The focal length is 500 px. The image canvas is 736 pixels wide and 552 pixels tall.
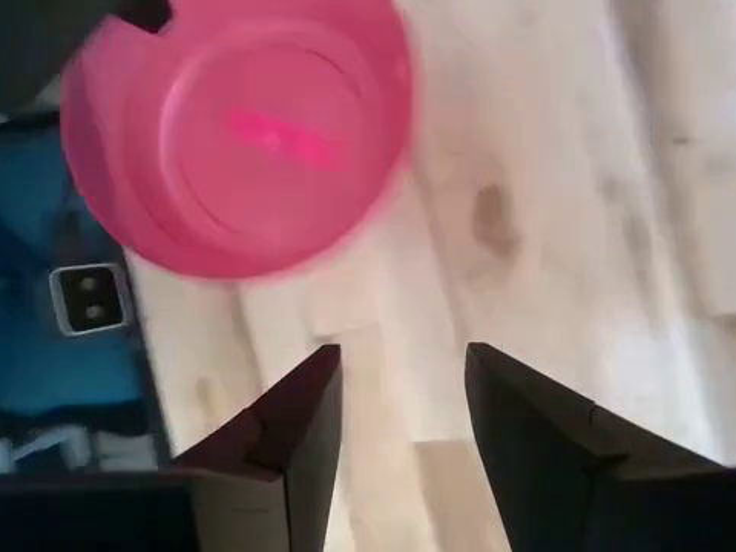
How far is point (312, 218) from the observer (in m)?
0.196

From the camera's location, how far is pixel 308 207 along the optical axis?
19.6cm

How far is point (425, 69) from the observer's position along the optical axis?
0.239m

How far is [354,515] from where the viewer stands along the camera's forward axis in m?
0.285

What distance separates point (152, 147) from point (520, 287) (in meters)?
0.167

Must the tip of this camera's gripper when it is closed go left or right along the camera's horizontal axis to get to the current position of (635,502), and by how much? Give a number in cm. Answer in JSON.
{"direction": "right", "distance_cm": 1.8}

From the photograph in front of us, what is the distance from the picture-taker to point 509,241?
0.748 ft

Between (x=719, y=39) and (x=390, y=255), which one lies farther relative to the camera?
(x=390, y=255)

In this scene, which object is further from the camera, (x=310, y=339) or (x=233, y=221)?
(x=310, y=339)

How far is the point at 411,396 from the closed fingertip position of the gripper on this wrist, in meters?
0.157

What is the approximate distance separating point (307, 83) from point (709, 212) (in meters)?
0.164

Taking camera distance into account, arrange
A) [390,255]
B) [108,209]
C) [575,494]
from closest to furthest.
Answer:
[575,494], [108,209], [390,255]

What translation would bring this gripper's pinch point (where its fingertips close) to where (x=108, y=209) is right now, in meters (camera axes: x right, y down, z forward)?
(-0.102, -0.043, 0.067)

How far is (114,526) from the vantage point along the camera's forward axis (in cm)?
3.5

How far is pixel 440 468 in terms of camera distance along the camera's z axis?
256 millimetres

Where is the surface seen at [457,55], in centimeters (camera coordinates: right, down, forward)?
(4.2, -10.2, 23.1)

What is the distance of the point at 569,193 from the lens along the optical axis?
0.703 ft

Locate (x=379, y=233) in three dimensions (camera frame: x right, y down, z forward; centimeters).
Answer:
(0.6, -2.2, 25.9)

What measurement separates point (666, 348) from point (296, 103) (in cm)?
17.9

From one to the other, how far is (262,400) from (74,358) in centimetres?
30.4

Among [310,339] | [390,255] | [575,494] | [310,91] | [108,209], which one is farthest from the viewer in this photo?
[310,339]

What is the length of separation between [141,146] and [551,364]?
0.639 feet

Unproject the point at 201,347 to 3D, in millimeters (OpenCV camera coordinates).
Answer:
(-110, 47, 329)

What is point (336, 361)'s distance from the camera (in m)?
0.094

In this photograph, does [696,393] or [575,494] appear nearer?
[575,494]

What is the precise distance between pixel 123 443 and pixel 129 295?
110 mm

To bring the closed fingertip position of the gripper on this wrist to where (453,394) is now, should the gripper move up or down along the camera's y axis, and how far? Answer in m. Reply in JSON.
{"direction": "down", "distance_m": 0.040}
